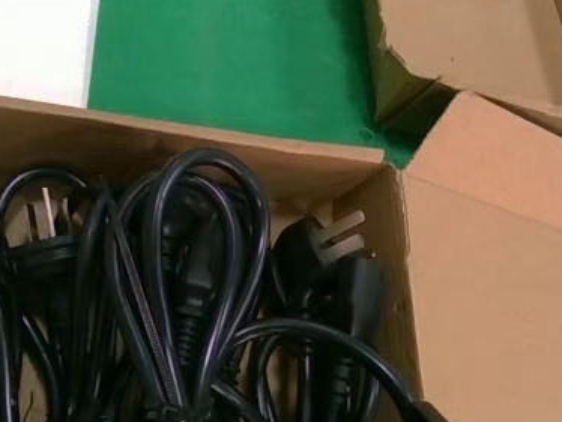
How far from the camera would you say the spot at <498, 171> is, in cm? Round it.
Somewhere near 31 cm.
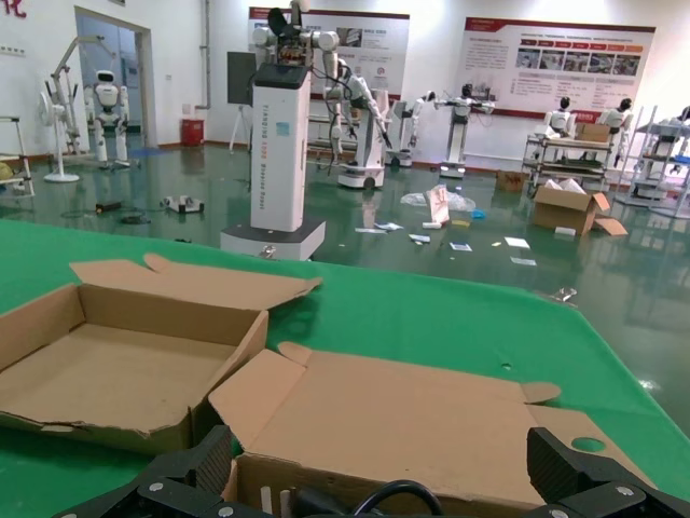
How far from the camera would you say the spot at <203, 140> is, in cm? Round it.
Somewhere near 737 cm.
